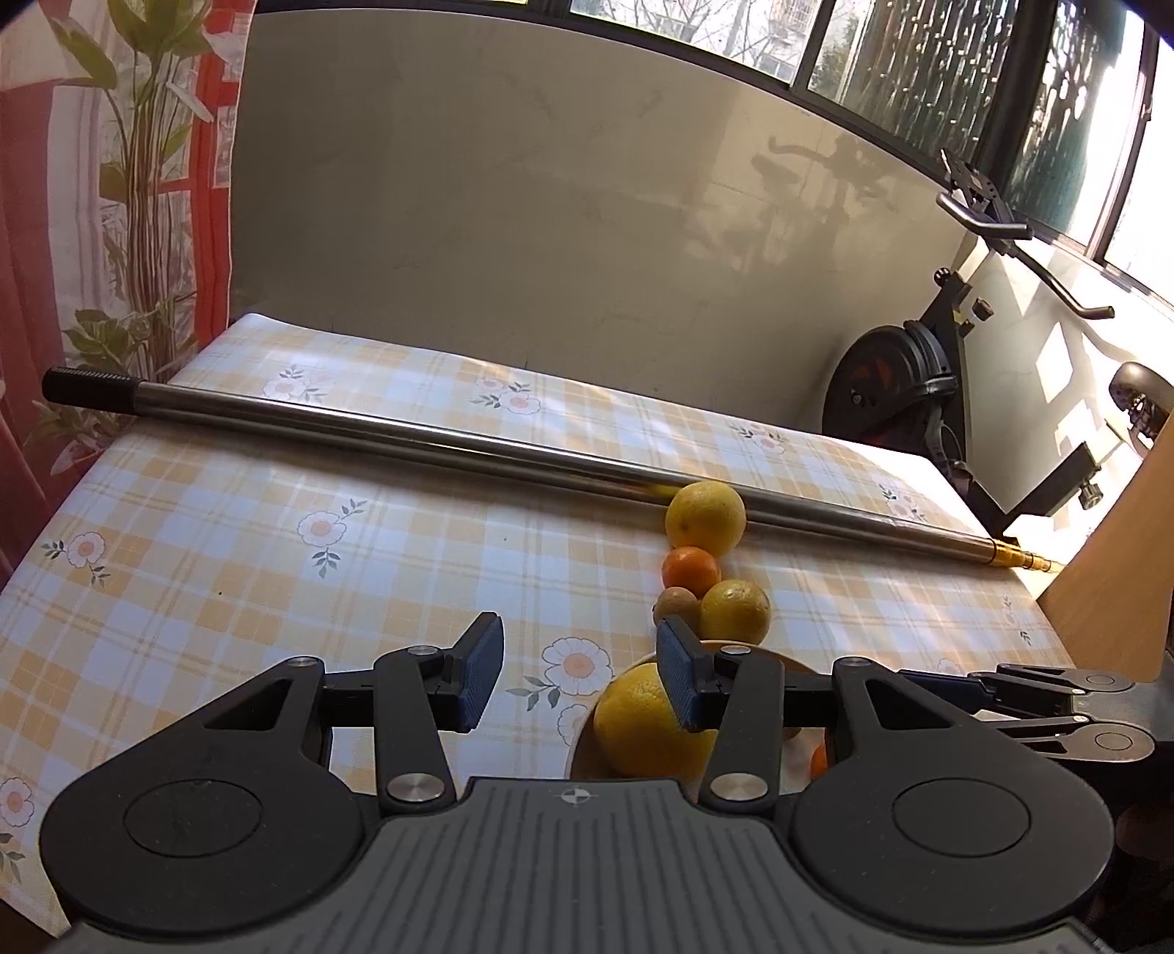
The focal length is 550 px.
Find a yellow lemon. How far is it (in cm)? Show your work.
Pixel: (706, 511)
Opposite edges: (668, 508), (745, 525)
Apparent size = sqrt((745 - 668)**2 + (525 - 508)**2) = 79 px
Actual size ~ 5.6 cm
Distance = focal length * actual size / apparent size = 550 * 5.6 / 79 = 39.0 cm
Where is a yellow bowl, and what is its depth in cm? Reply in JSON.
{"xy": [585, 763], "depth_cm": 22.5}
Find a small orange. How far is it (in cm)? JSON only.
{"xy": [690, 568], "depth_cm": 34.2}
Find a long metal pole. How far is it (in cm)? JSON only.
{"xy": [210, 412], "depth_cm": 35.3}
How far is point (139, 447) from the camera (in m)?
0.32
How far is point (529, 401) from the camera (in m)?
0.51
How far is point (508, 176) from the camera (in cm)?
124.0
